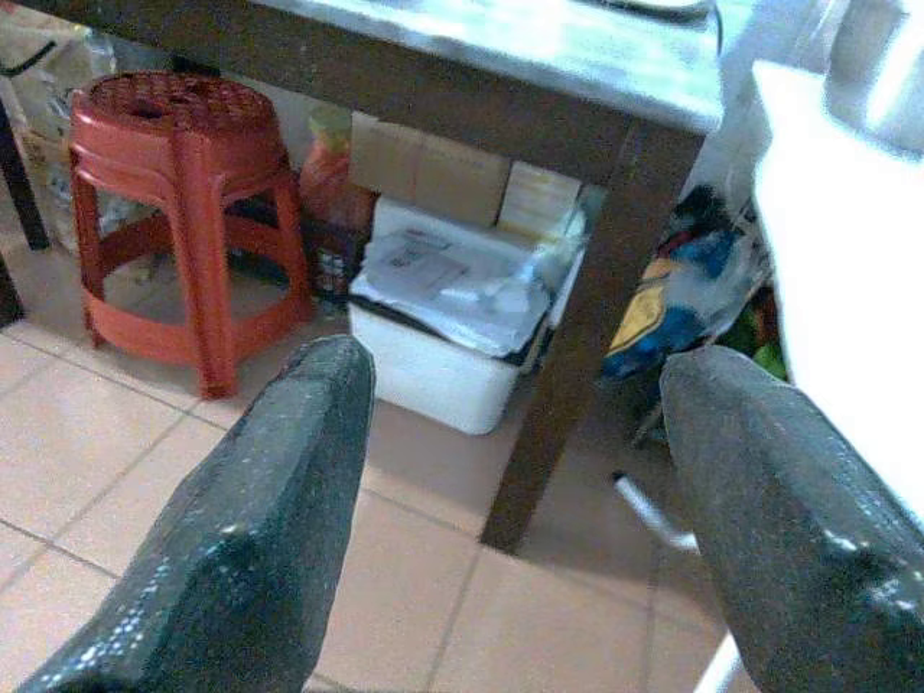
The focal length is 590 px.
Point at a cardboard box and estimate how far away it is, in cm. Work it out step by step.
Location: (451, 179)
Edges: (351, 146), (502, 195)
Size in the image = √((502 - 351)² + (195 - 146)²) = 159 px
Physical size ≈ 29.9 cm
Distance from the camera = focal length · physical size / size in the image = 590 · 29.9 / 159 = 110.9 cm
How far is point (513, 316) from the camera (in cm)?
96.5
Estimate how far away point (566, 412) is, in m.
0.719
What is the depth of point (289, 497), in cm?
6.1
